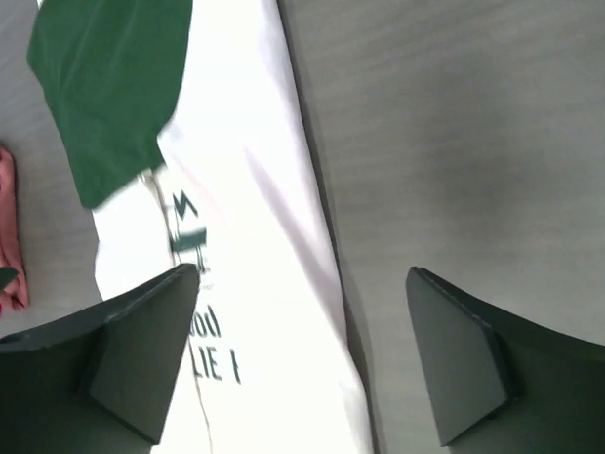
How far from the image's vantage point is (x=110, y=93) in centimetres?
32.7

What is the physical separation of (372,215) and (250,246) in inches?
3.43

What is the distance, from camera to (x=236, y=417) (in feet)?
1.04

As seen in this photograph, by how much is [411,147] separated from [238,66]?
12.6 cm

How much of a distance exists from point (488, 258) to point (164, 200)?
0.25 metres

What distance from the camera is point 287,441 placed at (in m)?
0.29

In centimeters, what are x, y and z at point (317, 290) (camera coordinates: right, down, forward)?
(1.0, 4.0, 24.1)

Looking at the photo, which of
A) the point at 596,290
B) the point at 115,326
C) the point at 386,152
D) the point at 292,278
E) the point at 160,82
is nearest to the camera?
the point at 115,326

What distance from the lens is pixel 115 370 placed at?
8.7 cm

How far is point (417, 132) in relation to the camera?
0.660 feet

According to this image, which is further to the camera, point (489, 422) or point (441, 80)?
point (441, 80)

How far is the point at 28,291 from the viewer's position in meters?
0.50

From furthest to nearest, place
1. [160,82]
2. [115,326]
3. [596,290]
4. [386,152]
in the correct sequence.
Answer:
1. [160,82]
2. [386,152]
3. [596,290]
4. [115,326]

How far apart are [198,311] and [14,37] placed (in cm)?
36.4

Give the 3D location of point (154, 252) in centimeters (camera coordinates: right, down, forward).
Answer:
(-12.9, 2.2, 33.5)

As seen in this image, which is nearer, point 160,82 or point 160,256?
point 160,82

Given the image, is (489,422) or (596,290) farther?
(596,290)

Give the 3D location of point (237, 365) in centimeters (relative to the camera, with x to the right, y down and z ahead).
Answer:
(-5.2, 11.1, 30.7)

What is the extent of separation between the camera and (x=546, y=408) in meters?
0.06

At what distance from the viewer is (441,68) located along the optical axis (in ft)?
0.62

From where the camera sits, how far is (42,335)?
0.253 ft

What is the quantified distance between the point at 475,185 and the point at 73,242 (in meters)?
0.41

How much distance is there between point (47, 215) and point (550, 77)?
0.49m
